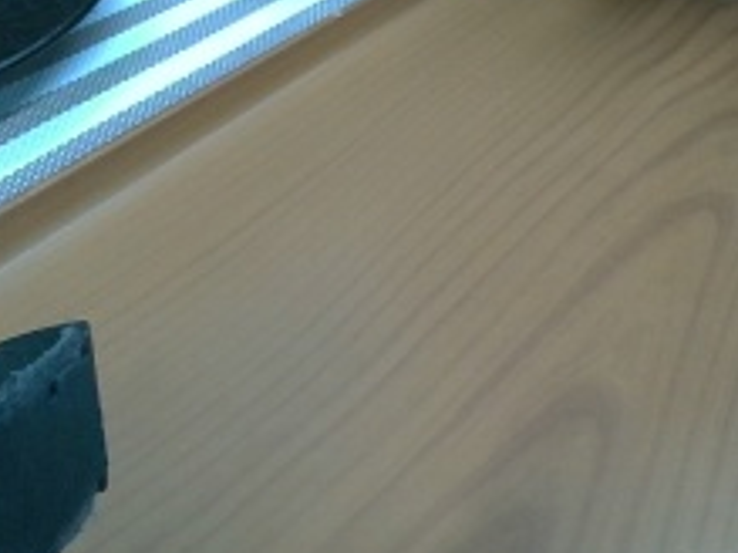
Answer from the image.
What is the range offset of the spot at (719,92) behind the spot at (247,524), in cm? Answer in JSON.

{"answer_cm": 13.5}

What's farther from the viewpoint: the spot at (422,497) or the spot at (170,187)? Answer in JSON.

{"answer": "spot at (170,187)"}

Which object, the spot at (220,224) or the spot at (25,409), has more distance to the camera? Answer in JSON.

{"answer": "spot at (220,224)"}

In this picture, how far from the camera is the spot at (72,18), in cm? Answer in JSON.

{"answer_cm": 22.6}

